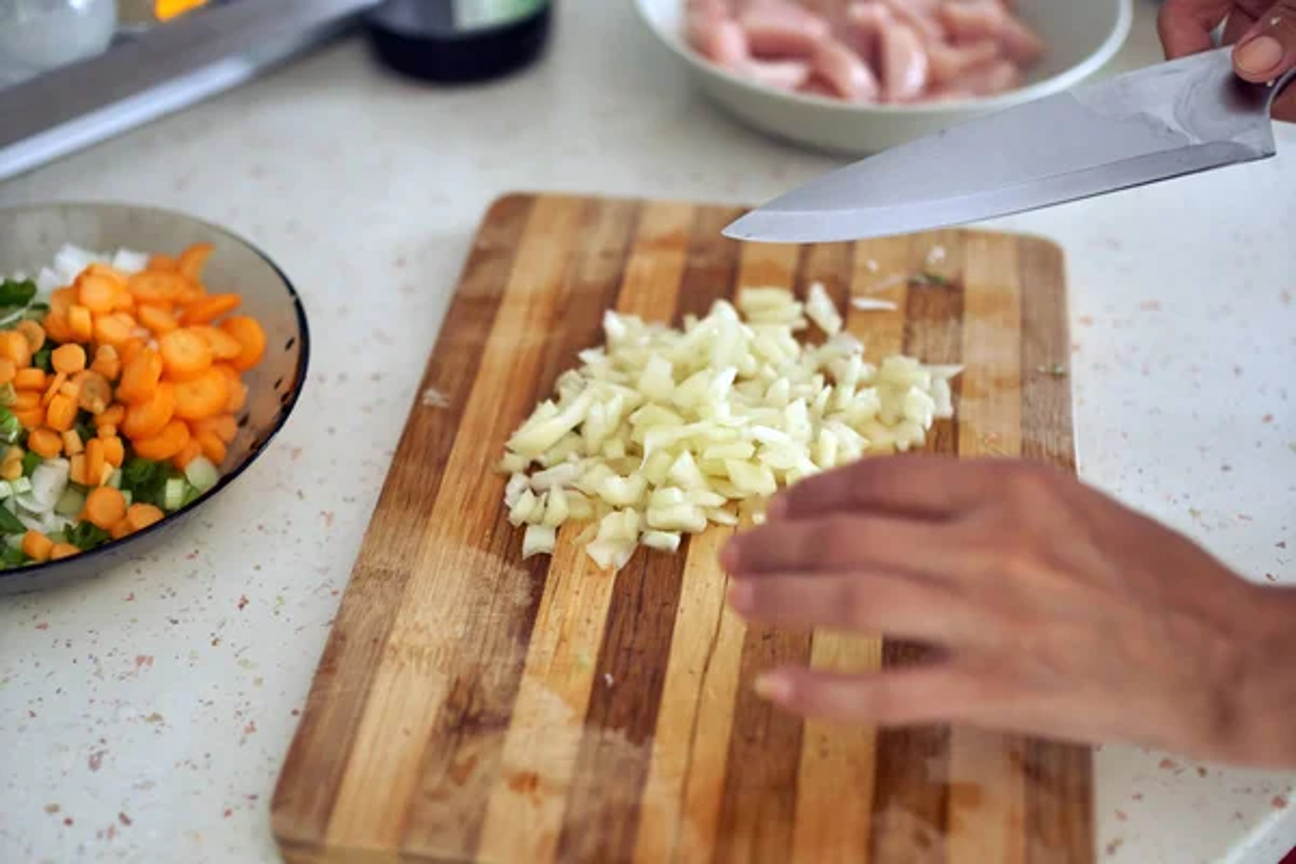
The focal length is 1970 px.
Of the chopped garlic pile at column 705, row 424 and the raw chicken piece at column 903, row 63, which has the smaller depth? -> The chopped garlic pile, I think.
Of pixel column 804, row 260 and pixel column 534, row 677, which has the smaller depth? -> Pixel column 534, row 677, I think.
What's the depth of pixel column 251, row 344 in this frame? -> That's 67.7cm.
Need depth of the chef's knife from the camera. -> Somewhere near 67.1cm.
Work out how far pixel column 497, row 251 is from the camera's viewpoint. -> About 75.8cm from the camera.
